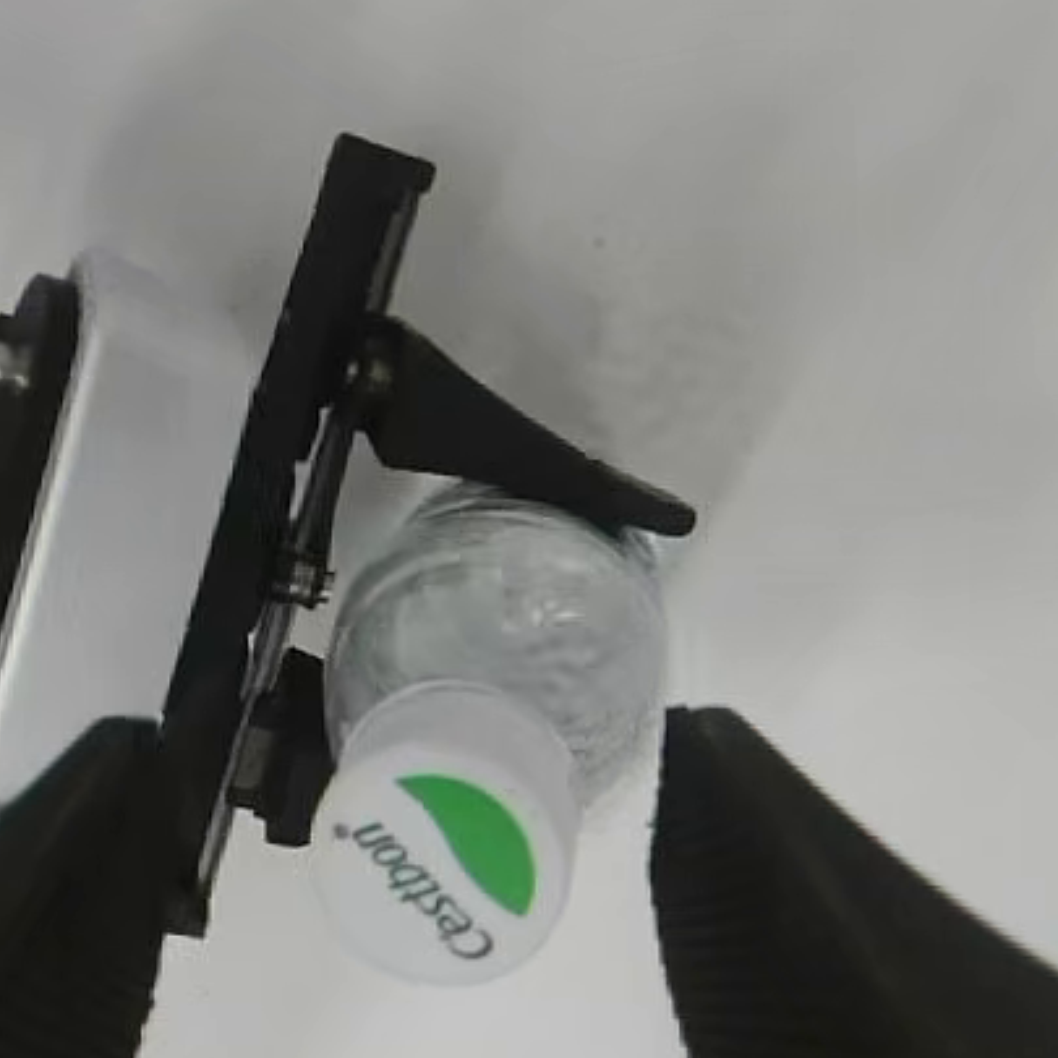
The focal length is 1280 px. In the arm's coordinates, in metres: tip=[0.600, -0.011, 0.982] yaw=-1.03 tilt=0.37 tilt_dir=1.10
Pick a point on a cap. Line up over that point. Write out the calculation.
Cap: at (450, 868)
Spot straight below the gripper: (472, 701)
Error right in the picture ≈ -0.002 m
Error up in the picture ≈ -0.019 m
Picture right, in the arm's axes = (cos(yaw), sin(yaw)) = (cos(-1.03), sin(-1.03)) = (0.515, -0.857)
Picture up, in the arm's axes = (-sin(yaw), cos(yaw)) = (0.857, 0.515)
Move = error right · picture right + error up · picture up = -0.002 · (0.515, -0.857) + (-0.019) · (0.857, 0.515) = (-0.017, -0.008) m
Goal = tip + move = (0.600, -0.011) + (-0.017, -0.008) = (0.583, -0.019) m
Length of the move = √((-0.017)² + (-0.008)²) = 0.019 m
Lined up before moving (within 0.02 m)? 0.019 < 0.02, so yes
